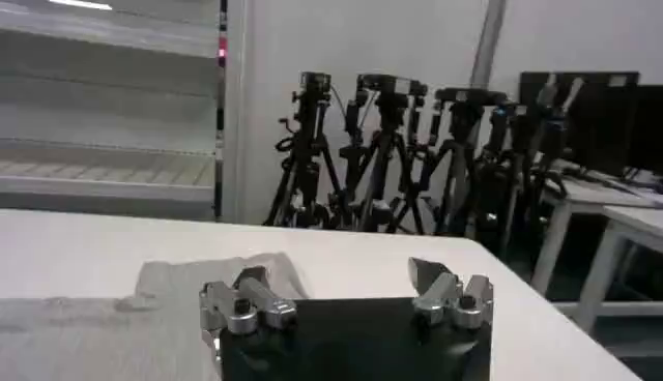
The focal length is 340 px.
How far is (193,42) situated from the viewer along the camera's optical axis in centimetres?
79.7

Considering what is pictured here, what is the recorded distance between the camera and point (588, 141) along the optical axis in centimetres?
131.4

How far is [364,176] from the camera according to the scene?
117.6 cm

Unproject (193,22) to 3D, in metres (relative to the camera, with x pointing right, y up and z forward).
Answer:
(-0.482, 0.591, 1.150)

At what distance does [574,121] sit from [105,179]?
1.656 meters

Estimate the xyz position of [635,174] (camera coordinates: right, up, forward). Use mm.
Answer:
(1379, 104, 1560)

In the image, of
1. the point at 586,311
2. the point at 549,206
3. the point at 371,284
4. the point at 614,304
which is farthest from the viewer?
the point at 614,304

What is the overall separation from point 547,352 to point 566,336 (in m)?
0.049

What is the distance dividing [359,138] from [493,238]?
620 mm

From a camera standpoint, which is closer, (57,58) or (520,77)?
(57,58)

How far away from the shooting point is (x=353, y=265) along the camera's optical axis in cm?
48.3

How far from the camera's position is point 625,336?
1380 mm

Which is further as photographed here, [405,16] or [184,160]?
[405,16]

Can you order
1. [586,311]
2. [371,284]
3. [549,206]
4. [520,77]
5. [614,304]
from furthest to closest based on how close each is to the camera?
[520,77] > [614,304] > [549,206] > [586,311] > [371,284]

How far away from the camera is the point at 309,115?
1029 millimetres

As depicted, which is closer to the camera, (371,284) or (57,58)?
(371,284)

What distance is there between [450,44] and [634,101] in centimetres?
73.5

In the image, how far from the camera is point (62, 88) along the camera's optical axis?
1.095 meters

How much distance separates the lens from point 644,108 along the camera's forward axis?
1.293 meters

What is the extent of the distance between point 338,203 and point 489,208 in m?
0.536

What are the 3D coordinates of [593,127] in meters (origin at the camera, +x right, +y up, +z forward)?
(0.972, 0.262, 1.282)

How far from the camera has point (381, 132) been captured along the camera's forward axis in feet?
3.750

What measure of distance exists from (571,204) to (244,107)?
1248 millimetres
